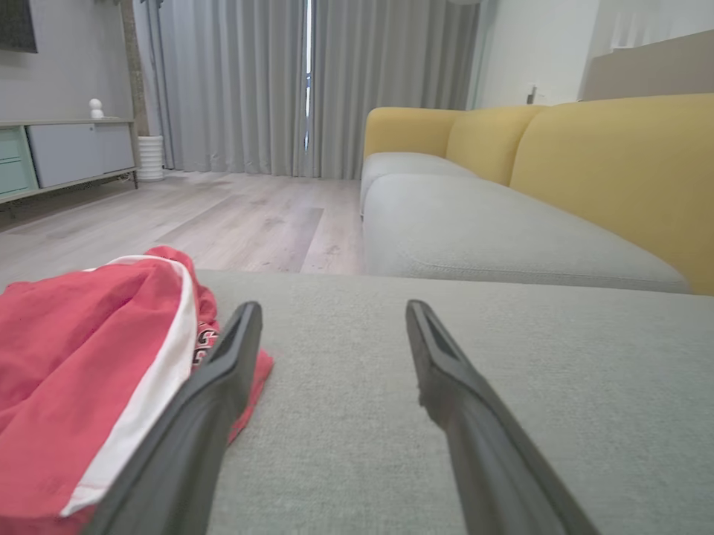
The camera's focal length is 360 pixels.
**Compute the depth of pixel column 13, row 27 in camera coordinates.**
Somewhere near 1.8 meters.

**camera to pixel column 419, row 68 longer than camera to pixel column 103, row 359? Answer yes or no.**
Yes

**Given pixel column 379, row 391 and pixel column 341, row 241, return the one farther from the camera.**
The farther one is pixel column 341, row 241.

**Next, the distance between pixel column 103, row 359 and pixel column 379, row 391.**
Roughly 0.2 meters.

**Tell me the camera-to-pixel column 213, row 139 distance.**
The depth is 3.6 meters.

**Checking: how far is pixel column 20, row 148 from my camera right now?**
About 1.7 meters.

